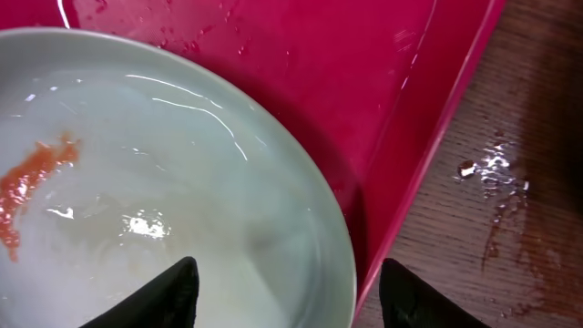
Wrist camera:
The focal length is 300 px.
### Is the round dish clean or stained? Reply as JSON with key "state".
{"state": "stained"}

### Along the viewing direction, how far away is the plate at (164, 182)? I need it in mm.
114 millimeters

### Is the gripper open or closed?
The gripper is open.

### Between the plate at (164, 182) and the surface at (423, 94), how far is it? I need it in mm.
101 millimeters

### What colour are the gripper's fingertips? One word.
Black

